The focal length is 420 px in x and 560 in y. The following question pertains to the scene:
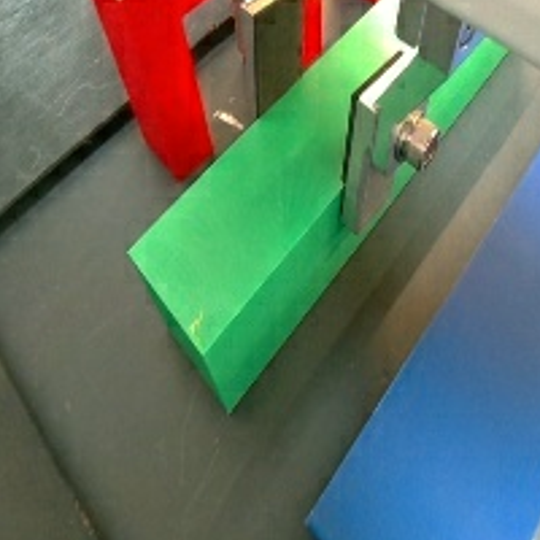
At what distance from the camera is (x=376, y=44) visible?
16.8cm

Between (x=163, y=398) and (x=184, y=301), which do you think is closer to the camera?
(x=184, y=301)

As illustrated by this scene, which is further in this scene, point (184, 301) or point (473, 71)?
point (473, 71)

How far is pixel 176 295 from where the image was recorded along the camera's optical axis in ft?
0.401

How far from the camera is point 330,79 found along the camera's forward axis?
0.154m

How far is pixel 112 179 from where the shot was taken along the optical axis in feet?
0.641

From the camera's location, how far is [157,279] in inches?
4.93

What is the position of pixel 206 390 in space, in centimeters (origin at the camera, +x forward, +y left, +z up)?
(14.9, 2.2, -3.1)

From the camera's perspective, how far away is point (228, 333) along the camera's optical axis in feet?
0.390

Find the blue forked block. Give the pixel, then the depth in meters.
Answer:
(490, 357), 0.103 meters

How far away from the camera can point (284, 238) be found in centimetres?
12.6

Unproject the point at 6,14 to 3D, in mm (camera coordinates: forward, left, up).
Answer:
(183, 114, 83)

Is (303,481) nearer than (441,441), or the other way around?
(441,441)

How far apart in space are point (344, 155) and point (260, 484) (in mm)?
83

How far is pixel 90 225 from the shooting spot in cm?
18.5

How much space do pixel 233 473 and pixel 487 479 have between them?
75mm

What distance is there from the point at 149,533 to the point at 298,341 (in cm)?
6.5

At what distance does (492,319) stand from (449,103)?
0.318 feet
